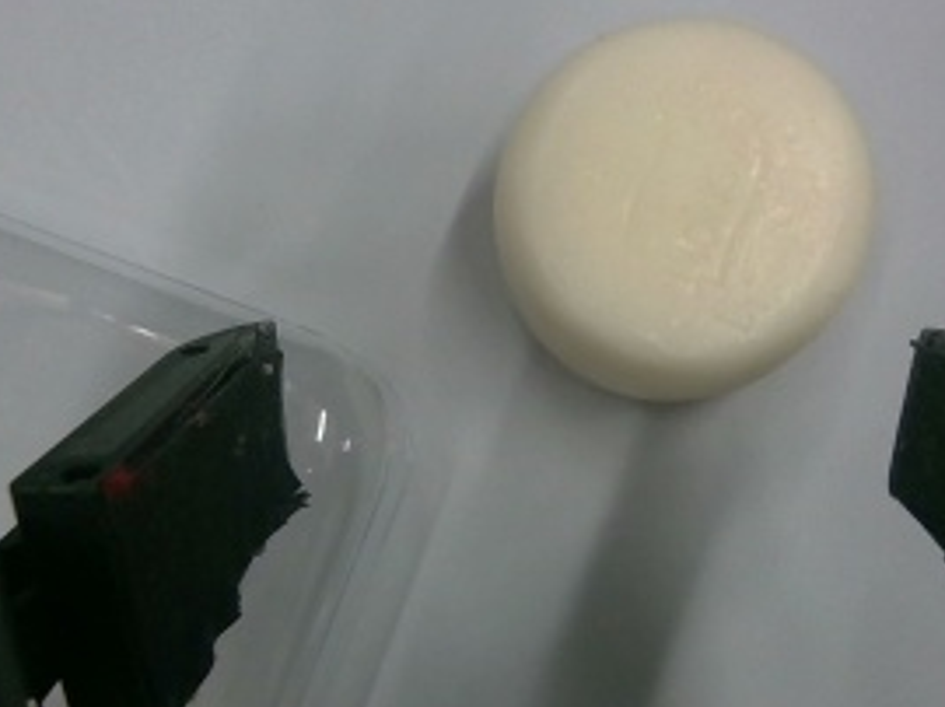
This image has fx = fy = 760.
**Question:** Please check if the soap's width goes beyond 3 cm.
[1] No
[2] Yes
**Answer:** [2]

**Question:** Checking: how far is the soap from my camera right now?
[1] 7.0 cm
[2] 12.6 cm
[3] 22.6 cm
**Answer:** [2]

